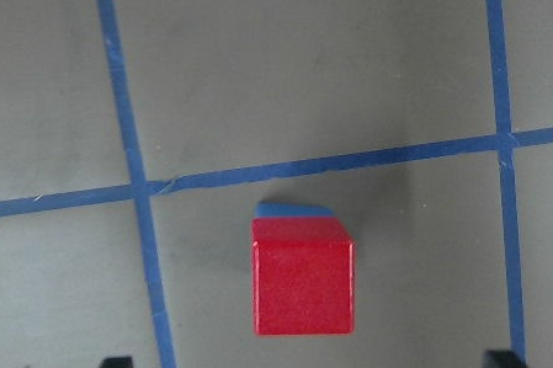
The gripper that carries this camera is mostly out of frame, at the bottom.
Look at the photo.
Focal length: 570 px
Operator: Robot self-check: advance 6 cm in gripper direction; still short of the red block?
Robot: yes
